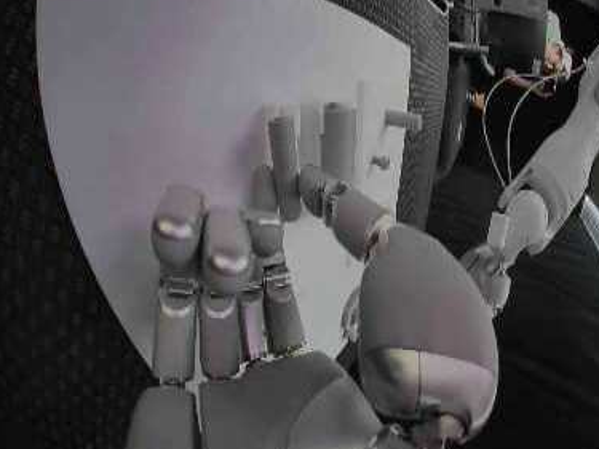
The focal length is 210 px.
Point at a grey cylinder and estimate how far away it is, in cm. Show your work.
Location: (337, 146)
Edges: (321, 142), (355, 144)
Apparent size = sqrt((355 - 321)^2 + (144 - 142)^2) = 34 px
True size ≈ 2.4 cm
Distance from the camera = focal length * true size / apparent size = 210 * 2.4 / 34 = 14.8 cm
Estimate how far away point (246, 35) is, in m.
0.102
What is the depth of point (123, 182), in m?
0.077
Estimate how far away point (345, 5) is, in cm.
15.0
